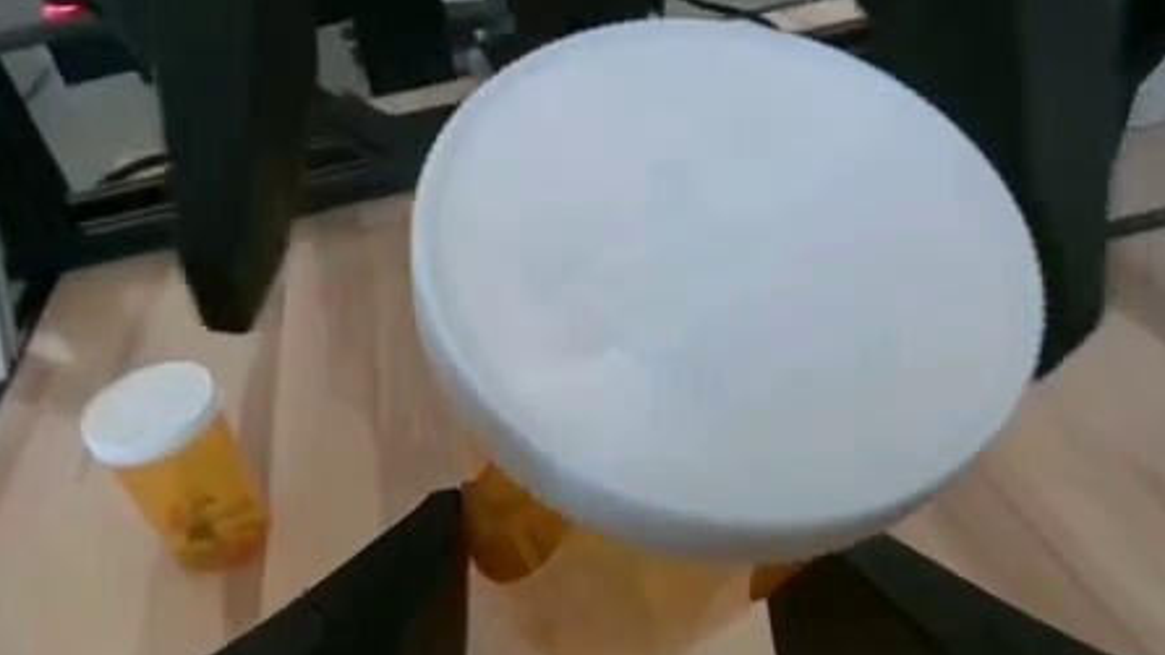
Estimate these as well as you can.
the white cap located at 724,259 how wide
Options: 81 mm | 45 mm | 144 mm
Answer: 45 mm
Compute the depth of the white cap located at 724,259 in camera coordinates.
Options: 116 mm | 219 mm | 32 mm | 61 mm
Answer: 61 mm
